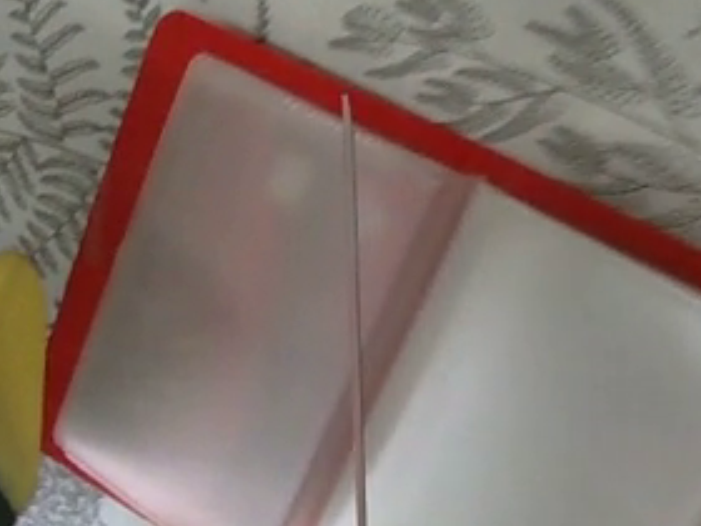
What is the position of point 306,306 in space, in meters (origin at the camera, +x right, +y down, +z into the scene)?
(-0.009, 0.009, 0.210)

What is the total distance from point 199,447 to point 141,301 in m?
0.036

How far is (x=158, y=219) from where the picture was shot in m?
0.222

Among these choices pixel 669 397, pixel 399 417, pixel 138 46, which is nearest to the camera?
pixel 669 397

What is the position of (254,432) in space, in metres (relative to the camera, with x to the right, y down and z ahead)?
(-0.021, 0.037, 0.215)

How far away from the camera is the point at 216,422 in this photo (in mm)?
219

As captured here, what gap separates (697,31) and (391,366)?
8.5 centimetres

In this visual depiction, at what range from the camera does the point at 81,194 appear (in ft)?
0.763

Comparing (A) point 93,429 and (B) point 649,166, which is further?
(A) point 93,429

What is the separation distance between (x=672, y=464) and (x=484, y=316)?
4.4 cm

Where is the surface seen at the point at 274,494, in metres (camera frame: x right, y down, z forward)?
(-0.017, 0.050, 0.213)

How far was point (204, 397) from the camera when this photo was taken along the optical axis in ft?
0.723

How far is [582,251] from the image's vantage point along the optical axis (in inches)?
7.17

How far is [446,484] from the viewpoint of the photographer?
0.654 ft

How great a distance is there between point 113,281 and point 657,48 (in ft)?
0.427

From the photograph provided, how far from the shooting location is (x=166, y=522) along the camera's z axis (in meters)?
0.228

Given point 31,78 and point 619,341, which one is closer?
point 619,341

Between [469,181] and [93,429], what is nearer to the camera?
[469,181]

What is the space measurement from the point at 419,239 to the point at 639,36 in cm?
5.7

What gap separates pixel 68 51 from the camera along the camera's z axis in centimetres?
23.1

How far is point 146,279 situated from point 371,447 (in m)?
0.065

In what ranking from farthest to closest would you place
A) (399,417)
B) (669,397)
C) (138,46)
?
(138,46), (399,417), (669,397)

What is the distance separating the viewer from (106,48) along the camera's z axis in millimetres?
226
